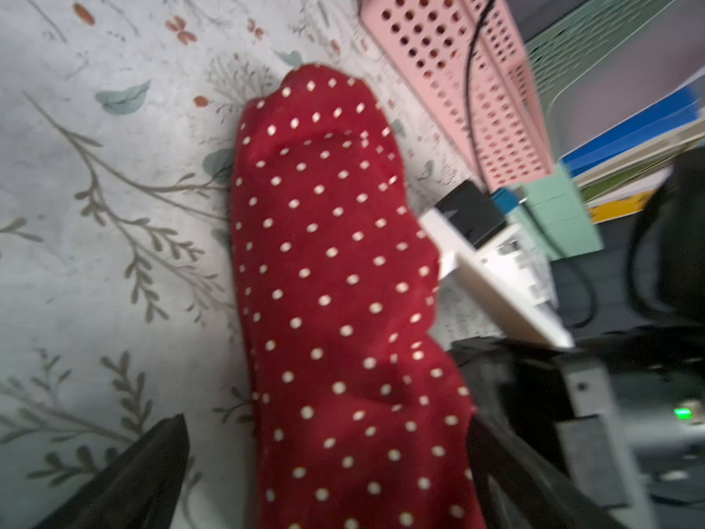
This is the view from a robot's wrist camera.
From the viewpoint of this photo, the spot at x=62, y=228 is nine centimetres away.
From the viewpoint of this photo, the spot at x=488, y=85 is thirty-three centimetres away.
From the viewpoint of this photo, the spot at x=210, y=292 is twelve centimetres away.
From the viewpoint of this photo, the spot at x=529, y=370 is fourteen centimetres away.
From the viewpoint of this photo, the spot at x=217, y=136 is fourteen centimetres away.
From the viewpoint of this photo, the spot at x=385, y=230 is twelve centimetres away.
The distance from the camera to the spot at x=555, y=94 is fifty centimetres.
